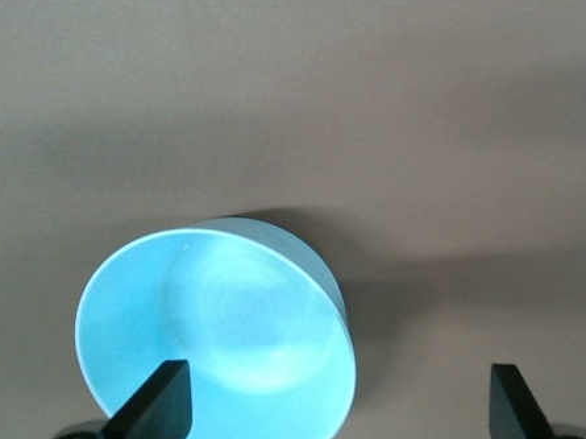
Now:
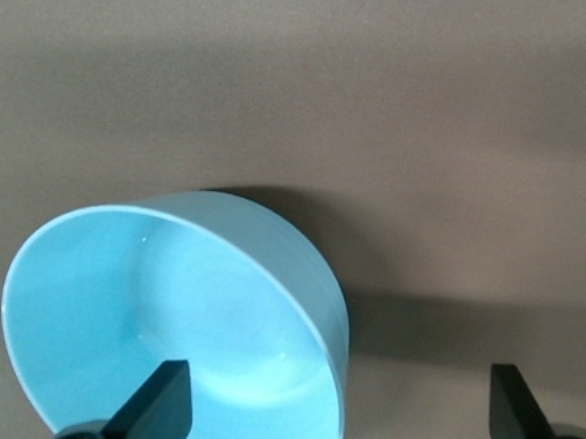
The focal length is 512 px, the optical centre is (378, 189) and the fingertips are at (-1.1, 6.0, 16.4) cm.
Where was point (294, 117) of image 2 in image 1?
[298, 154]
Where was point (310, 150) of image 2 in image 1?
[314, 177]
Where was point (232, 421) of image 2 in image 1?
[252, 405]
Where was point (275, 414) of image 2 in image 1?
[286, 395]
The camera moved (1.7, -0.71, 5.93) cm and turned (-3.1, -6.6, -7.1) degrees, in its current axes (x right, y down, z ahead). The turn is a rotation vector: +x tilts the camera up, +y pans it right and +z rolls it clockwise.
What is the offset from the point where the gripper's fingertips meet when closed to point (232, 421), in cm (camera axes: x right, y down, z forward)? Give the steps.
Same point in image 1: (252, 405)
Lens distortion: small
With the camera's turn undone = (252, 405) rotated by (3.1, 6.6, 7.1) degrees = (292, 356)
Parallax in y = 356 - 421 = -65 px
Pixels from centre = 356 - 189 = 167 px
Depth = (focal length · move down - pixels from centre · move ahead) / parallax = (512 · (-0.71) - 167 · 5.93) / (-65) = (-363.52 - 990.31) / (-65) = -1353.83 / (-65) = 20.8 cm
Right of the camera = (x - centre x) · depth / focal length = (232 - 378) · 20.8 / 512 = -5.9 cm
Down from the camera = (y - centre y) · depth / focal length = (421 - 189) · 20.8 / 512 = 9.4 cm
From the fingertips = (right, down, depth) - fingertips = (-5.9, 9.4, 20.8) - (-1.1, 6.0, 16.4) = (-4.8, 3.4, 4.4) cm
Would closing now pinch that exact spot? no
